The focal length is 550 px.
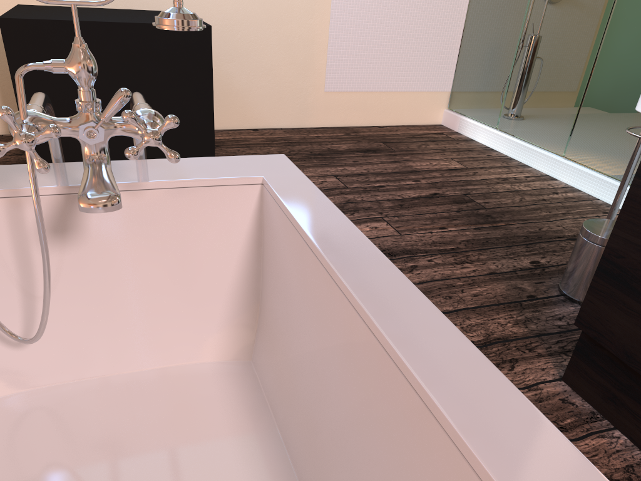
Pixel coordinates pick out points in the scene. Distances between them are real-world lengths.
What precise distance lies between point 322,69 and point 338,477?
3.62 meters

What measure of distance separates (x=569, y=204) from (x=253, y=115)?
2.21 meters

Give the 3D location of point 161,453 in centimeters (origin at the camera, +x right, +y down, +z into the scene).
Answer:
(-27, 32, 94)

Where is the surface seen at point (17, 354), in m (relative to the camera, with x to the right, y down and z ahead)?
(-0.56, 0.17, 1.03)

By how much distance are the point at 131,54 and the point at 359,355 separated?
230 cm

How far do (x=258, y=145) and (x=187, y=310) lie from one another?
2.68 metres

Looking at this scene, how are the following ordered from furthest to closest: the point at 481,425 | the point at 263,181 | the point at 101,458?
1. the point at 263,181
2. the point at 101,458
3. the point at 481,425

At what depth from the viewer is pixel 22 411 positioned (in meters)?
1.00

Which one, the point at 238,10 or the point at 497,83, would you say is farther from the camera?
the point at 497,83

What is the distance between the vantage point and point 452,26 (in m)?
4.16

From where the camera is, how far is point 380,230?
2.54m

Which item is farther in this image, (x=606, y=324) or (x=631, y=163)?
(x=631, y=163)

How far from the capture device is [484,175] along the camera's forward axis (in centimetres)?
338

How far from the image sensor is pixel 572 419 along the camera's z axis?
4.96ft

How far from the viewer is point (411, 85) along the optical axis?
14.1 feet

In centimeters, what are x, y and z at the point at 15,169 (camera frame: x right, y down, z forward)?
(-57, -17, 103)

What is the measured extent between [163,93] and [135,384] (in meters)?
1.93

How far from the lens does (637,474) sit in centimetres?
136

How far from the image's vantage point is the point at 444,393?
0.55 metres

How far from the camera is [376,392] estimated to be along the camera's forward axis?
667mm

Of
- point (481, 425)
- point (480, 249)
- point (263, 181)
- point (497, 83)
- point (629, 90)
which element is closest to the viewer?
point (481, 425)

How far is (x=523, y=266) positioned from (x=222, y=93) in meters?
2.47
